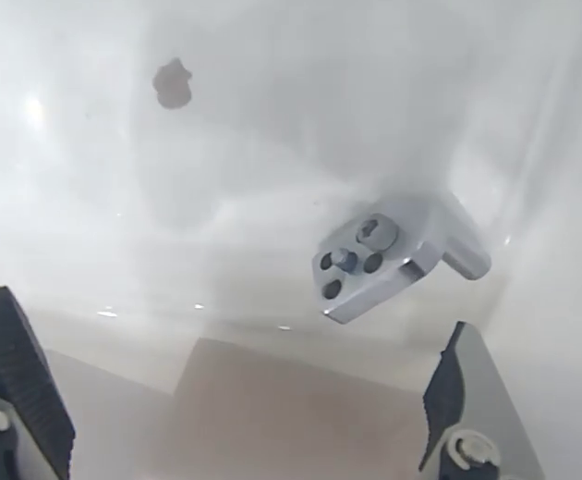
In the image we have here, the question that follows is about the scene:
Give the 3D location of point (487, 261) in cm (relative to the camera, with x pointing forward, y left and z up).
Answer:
(14.3, -5.7, -0.7)

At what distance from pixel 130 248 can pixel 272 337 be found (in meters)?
0.06

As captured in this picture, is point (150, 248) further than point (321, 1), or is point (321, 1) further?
point (150, 248)

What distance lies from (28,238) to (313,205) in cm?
10.6

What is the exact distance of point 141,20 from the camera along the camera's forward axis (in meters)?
0.12

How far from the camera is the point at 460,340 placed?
124mm

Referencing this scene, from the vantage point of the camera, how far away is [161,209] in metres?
0.14

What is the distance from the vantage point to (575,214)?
13.8 cm

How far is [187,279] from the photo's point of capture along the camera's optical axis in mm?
159

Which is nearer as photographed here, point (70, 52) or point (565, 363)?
point (70, 52)

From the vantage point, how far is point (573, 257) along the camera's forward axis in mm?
145

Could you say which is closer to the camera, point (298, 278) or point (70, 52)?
point (70, 52)

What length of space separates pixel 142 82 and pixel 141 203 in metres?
0.04

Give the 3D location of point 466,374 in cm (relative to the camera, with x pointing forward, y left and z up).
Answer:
(11.1, -4.2, -3.2)

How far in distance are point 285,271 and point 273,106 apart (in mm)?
54

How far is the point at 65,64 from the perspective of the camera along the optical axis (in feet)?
0.40

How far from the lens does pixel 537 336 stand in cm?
16.3

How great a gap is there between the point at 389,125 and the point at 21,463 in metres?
0.12

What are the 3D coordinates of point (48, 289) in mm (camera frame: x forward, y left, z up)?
(167, 98, -19)

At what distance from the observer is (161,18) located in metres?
0.12

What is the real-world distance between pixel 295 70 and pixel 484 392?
9.0 centimetres
